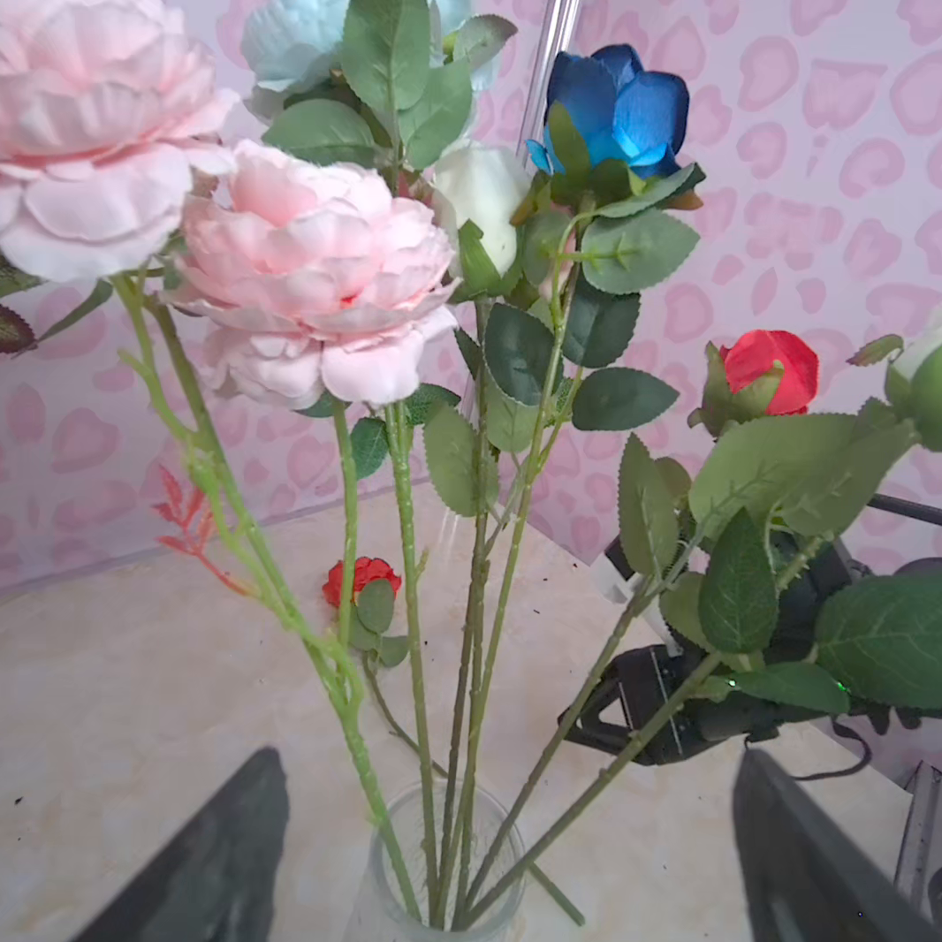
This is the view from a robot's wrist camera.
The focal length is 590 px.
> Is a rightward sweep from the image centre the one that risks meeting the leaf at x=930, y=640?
Yes.
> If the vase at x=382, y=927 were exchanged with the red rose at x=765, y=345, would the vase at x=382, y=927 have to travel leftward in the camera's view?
No.
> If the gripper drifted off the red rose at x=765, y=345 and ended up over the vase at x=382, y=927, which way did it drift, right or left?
Left.
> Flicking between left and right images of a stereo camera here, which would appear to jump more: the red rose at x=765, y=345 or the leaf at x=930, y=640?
The leaf.
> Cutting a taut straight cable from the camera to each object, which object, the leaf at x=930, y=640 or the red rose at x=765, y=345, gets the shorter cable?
The leaf.
